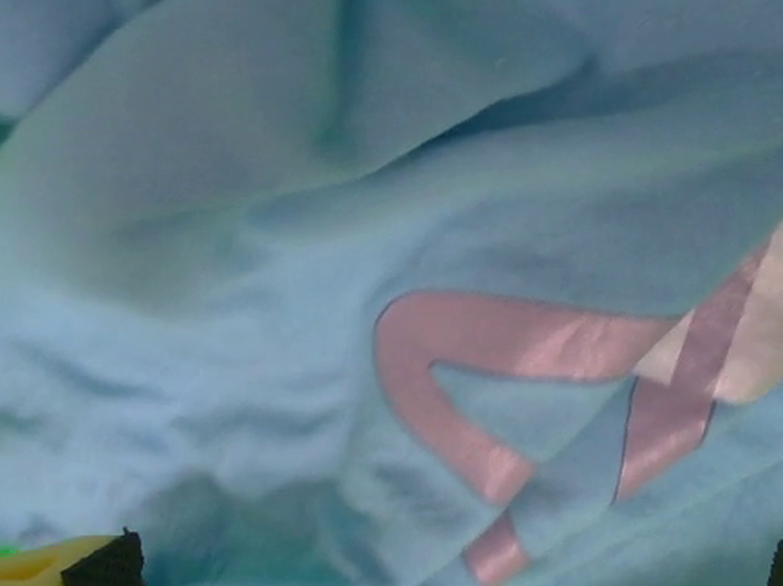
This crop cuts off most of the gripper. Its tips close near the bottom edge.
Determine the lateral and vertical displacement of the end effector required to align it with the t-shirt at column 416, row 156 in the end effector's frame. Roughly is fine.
It's 0.01 metres left and 0.04 metres up.
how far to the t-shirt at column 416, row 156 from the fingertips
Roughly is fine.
That's about 0.08 metres.
